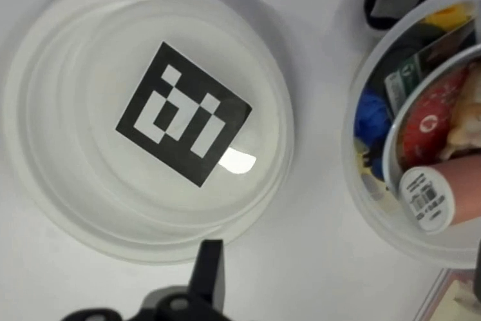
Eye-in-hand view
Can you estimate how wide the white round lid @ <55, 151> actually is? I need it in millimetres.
Roughly 147 millimetres.
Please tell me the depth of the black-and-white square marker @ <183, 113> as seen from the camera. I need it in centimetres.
Close to 24.3 centimetres.
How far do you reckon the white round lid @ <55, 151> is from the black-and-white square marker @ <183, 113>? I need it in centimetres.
That's roughly 7.4 centimetres.
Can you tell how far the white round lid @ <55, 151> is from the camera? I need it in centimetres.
About 25.5 centimetres.
